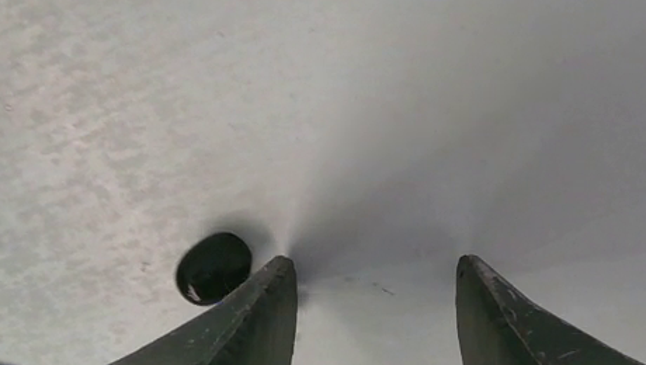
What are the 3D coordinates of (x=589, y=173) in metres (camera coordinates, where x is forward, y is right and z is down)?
(0.135, 0.062, -0.002)

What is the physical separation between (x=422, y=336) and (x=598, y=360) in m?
0.08

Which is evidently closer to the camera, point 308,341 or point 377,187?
point 377,187

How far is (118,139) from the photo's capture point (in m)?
0.14

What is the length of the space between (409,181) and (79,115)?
76 mm

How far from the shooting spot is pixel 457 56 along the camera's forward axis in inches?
4.99

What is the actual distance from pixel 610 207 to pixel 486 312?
56 mm

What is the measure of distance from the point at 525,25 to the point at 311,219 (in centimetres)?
6.5

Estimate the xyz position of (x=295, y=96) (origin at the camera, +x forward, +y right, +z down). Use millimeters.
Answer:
(134, -6, -19)

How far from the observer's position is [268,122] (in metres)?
0.14

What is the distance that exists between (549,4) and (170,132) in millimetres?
86

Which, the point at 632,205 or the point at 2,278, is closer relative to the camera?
the point at 632,205

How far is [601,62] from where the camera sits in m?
0.12

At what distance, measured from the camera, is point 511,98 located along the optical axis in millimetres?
129

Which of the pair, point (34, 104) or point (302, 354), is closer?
point (34, 104)

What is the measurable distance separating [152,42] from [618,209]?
0.368ft

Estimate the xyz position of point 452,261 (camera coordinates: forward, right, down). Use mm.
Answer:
(148, 32, 20)

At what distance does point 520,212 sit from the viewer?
14.0 centimetres

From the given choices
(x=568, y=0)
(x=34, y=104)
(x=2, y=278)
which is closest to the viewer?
(x=568, y=0)

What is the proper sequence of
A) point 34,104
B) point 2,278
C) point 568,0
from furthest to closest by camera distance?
point 2,278 > point 34,104 > point 568,0

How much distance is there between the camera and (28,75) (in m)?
0.14

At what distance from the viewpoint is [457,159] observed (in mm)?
136

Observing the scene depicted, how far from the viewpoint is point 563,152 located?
133 mm
